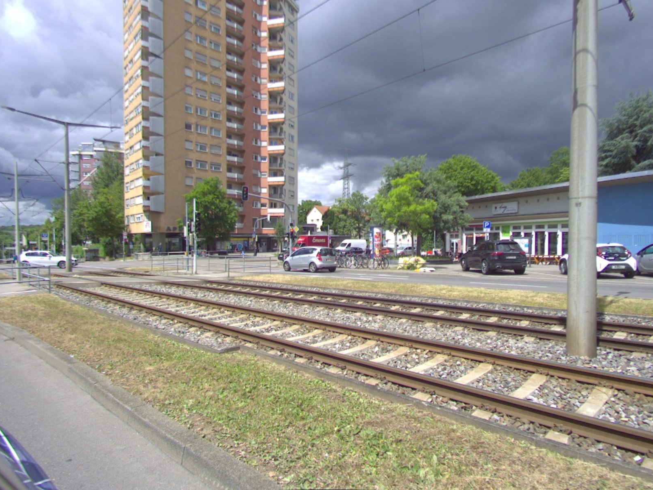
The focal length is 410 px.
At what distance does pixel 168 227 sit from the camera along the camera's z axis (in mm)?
61595

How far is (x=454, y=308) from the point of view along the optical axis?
9702mm

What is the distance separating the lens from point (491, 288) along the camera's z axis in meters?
13.8

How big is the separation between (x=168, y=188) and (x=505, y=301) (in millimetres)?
59544

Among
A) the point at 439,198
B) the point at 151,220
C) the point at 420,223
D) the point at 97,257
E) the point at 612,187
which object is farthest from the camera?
the point at 97,257

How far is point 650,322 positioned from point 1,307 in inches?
557

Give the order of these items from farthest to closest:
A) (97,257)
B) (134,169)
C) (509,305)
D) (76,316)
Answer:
(97,257) > (134,169) > (509,305) > (76,316)

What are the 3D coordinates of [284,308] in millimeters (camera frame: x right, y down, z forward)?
(-1099, 1609, 10714)

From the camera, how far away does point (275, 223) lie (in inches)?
3113

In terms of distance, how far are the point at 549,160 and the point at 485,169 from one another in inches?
868

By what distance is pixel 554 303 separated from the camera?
31.0 feet

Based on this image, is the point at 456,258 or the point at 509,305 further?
the point at 456,258

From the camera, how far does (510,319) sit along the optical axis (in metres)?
8.74

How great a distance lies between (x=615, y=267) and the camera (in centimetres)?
1699

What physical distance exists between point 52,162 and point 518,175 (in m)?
68.4

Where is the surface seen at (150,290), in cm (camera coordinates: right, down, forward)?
(-676, 171, 1580)

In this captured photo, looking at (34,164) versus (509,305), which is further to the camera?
(34,164)

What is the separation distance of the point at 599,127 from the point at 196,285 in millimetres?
16429

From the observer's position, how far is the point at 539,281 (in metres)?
17.2

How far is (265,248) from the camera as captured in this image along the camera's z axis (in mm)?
74871

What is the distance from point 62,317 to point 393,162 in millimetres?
30974

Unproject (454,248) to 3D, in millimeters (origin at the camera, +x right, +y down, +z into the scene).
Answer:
(14193, 384, 44879)
